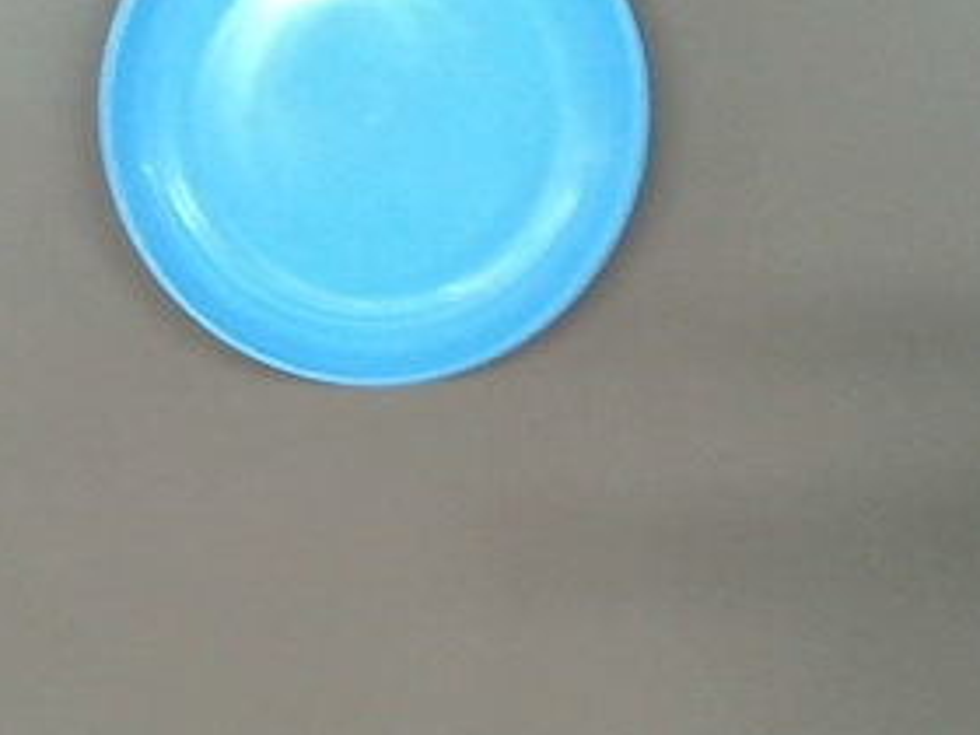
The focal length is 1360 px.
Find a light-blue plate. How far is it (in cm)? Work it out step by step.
Location: (379, 64)
Edges: (103, 110), (649, 110)
Apparent size = 649 − 103 = 546 px
True size ≈ 20.0 cm
Distance from the camera = focal length × true size / apparent size = 1360 × 20.0 / 546 = 49.8 cm
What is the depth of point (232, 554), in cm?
56.1
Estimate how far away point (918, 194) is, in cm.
50.3
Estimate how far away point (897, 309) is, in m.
0.512
